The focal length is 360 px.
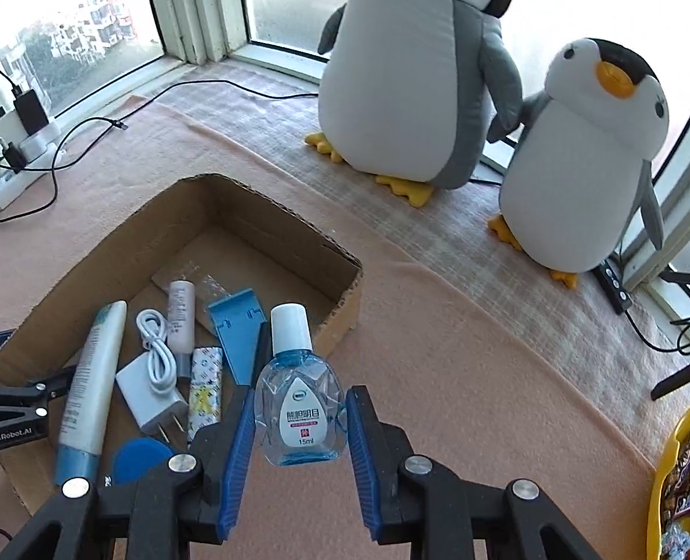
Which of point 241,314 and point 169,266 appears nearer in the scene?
point 241,314

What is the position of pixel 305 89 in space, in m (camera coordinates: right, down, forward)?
(-0.049, -0.273, 0.460)

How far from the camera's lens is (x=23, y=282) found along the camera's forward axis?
271 mm

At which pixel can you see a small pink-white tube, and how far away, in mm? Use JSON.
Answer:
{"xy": [182, 316], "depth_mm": 233}

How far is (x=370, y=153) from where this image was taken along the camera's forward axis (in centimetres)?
32.9

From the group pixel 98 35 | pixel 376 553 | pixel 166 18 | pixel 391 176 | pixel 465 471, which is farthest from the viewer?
pixel 166 18

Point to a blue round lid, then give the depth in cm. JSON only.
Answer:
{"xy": [138, 461], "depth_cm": 17.7}

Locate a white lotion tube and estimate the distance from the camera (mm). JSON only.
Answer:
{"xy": [91, 389], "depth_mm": 183}

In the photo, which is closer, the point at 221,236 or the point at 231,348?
the point at 231,348

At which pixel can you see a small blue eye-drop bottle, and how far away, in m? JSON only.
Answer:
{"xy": [298, 412], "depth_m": 0.106}

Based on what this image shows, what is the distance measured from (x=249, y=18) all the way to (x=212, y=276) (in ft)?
1.65

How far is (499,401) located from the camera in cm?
23.6

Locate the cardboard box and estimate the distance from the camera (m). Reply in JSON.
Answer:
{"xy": [240, 202], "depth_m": 0.268}

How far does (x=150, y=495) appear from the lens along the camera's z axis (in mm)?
58

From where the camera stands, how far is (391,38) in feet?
0.80

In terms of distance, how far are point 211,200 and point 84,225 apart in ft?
0.55

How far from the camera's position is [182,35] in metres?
0.48

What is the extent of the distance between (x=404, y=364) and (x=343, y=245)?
0.11 m

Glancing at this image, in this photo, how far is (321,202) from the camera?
33.1cm

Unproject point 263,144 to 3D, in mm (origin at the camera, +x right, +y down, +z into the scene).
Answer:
(-90, -157, 385)

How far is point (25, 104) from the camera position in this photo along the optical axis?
0.31 m

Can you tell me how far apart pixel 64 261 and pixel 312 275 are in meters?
0.26
